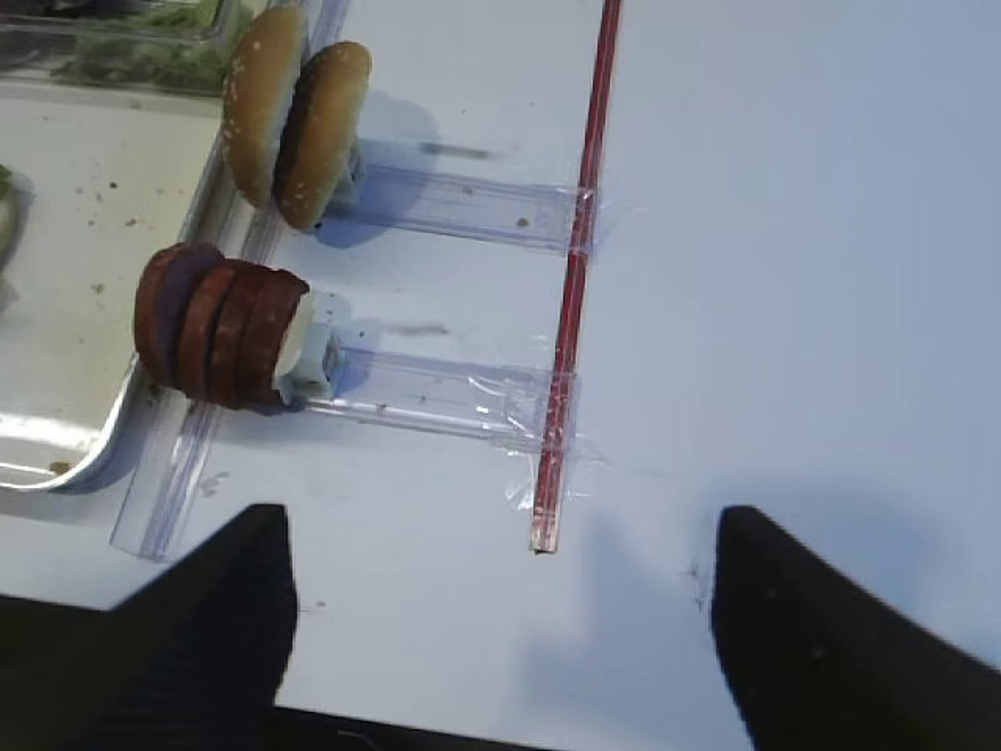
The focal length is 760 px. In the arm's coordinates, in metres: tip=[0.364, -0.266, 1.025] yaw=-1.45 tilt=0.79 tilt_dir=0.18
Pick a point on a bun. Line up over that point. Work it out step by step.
Bun: at (266, 61)
Going straight down, the gripper lands at: (527, 640)
Offset right in the picture ~ -0.106 m
Offset up in the picture ~ 0.217 m
Picture right, in the arm's axes = (cos(yaw), sin(yaw)) = (cos(-1.45), sin(-1.45)) = (0.121, -0.993)
Picture up, in the arm's axes = (-sin(yaw), cos(yaw)) = (0.993, 0.121)
Move = offset right * picture right + offset up * picture up = -0.106 * (0.121, -0.993) + 0.217 * (0.993, 0.121) = (0.203, 0.132) m
Target = tip + move = (0.364, -0.266) + (0.203, 0.132) = (0.567, -0.134) m
Distance to move = sqrt(0.203**2 + 0.132**2) = 0.242 m
Lined up to begin with (within 0.02 m)? 0.242 >= 0.02, so no
